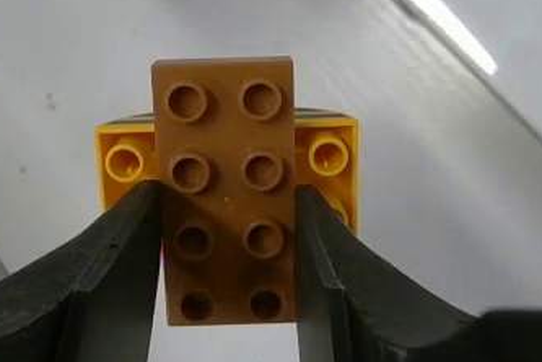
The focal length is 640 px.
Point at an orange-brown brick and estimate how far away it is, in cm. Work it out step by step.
Pixel: (223, 136)
Endpoints: (222, 61), (230, 323)
Size in pixels = sqrt((230 - 222)^2 + (323 - 61)^2) = 262 px
Real size: about 6.0 cm
Distance from the camera = focal length * real size / size in pixels = 640 * 6.0 / 262 = 14.7 cm
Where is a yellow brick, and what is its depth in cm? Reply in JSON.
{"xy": [327, 155], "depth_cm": 15.0}
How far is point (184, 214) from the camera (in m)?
0.14
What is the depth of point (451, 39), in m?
0.25
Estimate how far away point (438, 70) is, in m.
0.26
